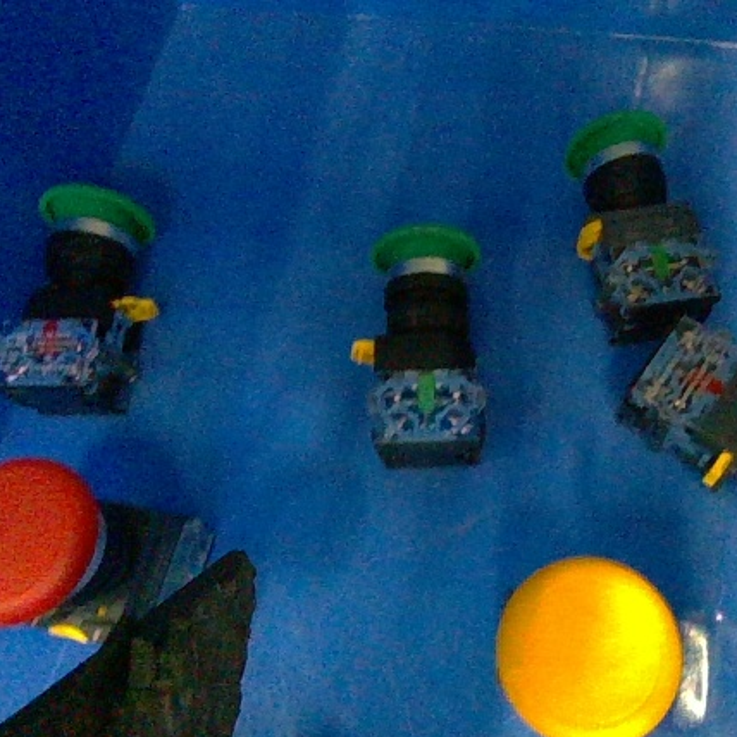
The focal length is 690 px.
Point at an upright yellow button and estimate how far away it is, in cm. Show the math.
Pixel: (588, 651)
Edges: (520, 585), (659, 723)
Size in pixels = √((659 - 520)² + (723 - 585)²) = 196 px
Physical size ≈ 4.1 cm
Depth = focal length × physical size / size in pixels = 690 × 4.1 / 196 = 14.4 cm
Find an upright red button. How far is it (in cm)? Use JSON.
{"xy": [11, 541], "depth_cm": 15.7}
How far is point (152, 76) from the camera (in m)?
0.295
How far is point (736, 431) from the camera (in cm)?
19.6
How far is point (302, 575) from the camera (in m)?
0.214
